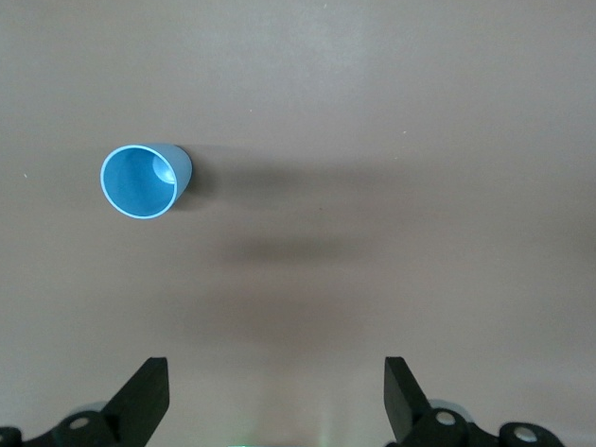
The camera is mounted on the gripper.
- the spot at pixel 263,264 depth estimate: 525 mm
- depth to the spot at pixel 569,407: 622 mm
- the spot at pixel 428,180 depth from viewpoint: 480 mm
